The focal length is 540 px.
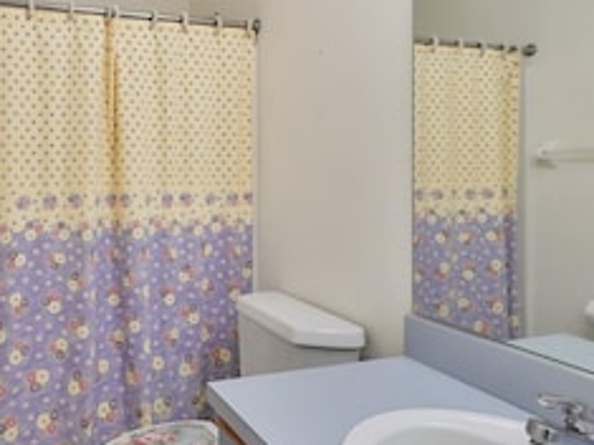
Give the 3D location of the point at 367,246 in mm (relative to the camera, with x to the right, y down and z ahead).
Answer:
(145, 49, 1469)

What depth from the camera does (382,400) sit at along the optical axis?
1.13 meters

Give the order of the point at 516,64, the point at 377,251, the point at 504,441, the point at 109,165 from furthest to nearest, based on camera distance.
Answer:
the point at 109,165 > the point at 377,251 > the point at 516,64 > the point at 504,441

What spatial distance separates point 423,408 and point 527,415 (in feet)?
0.58

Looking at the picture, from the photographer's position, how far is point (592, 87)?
3.60ft

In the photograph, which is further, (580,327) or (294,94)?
(294,94)

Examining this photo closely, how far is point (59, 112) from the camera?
1.57 metres

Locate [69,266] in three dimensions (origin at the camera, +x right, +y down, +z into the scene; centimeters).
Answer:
(-75, 14, 164)

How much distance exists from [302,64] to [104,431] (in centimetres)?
133

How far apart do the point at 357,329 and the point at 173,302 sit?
2.21ft

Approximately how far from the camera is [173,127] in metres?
1.77

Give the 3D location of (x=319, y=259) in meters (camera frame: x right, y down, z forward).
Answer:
(0.03, 0.09, 1.63)

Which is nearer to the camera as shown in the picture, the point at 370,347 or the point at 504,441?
the point at 504,441

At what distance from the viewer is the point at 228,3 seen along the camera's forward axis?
2017 mm

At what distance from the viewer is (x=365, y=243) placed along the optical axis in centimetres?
148

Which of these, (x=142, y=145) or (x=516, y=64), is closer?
(x=516, y=64)

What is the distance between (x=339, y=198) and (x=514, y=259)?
0.45 metres

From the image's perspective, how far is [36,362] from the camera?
160 centimetres

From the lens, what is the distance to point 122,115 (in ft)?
5.49

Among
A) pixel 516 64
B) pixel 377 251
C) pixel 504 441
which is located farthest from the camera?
pixel 377 251

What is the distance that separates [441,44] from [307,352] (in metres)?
0.81

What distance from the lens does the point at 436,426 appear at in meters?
1.05

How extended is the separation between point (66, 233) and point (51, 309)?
0.25m
